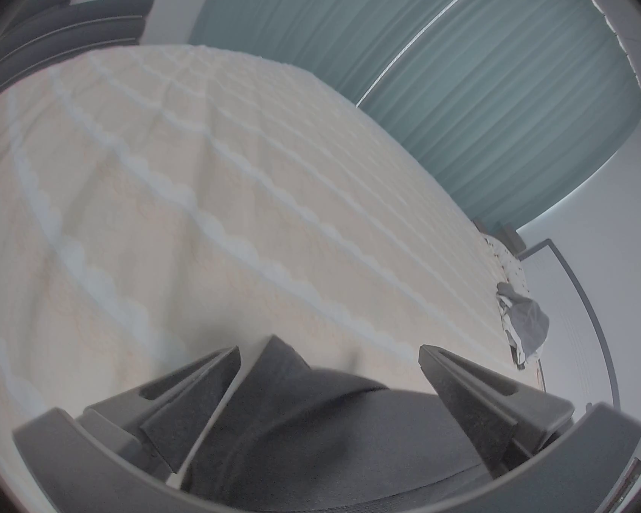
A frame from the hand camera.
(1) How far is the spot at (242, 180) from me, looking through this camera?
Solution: The spot at (242, 180) lies at roughly 167 millimeters from the camera.
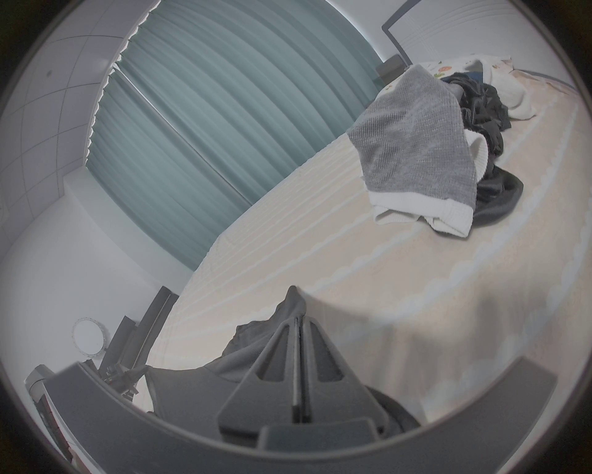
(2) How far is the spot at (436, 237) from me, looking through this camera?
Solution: The spot at (436, 237) lies at roughly 135 millimeters from the camera.
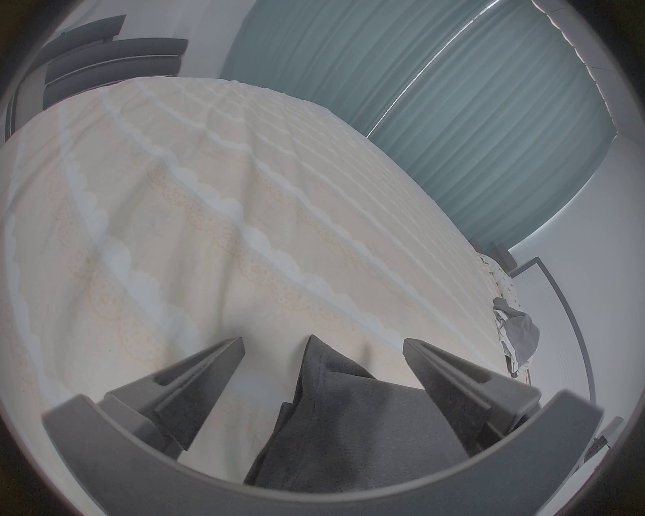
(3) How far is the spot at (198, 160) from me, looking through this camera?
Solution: The spot at (198, 160) lies at roughly 129 millimeters from the camera.
